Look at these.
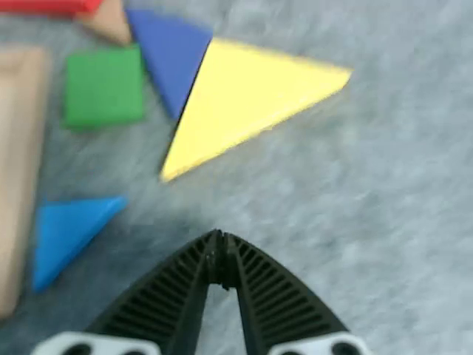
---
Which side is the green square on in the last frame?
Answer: left
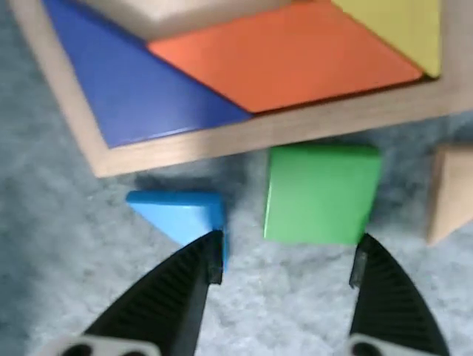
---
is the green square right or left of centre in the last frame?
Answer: right
